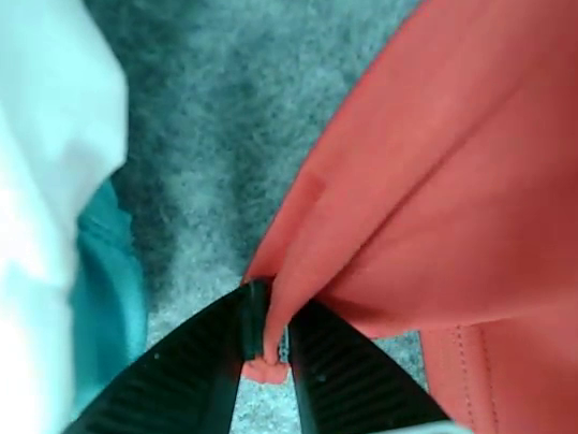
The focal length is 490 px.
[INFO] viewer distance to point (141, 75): 4 inches
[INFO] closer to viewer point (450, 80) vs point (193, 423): point (193, 423)
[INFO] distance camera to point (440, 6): 4 inches
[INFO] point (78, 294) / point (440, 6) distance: 4 inches
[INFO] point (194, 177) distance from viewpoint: 5 inches
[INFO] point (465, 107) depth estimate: 4 inches
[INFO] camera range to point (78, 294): 4 inches
